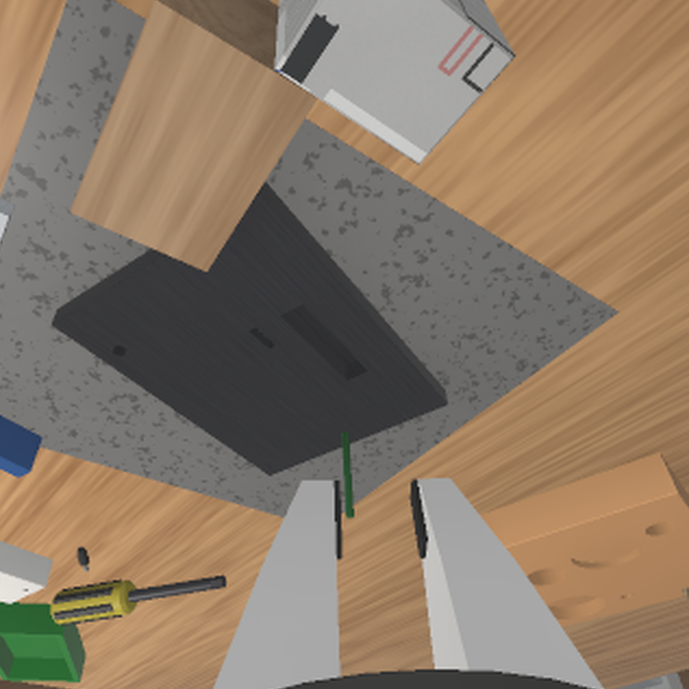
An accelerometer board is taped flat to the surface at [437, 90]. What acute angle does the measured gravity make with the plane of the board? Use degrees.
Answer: 90
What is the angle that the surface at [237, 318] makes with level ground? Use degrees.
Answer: 0
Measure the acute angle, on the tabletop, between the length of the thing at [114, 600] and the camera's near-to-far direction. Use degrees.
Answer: 76
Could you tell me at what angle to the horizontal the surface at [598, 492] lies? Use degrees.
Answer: 90
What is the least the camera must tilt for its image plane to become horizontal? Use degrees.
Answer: 47
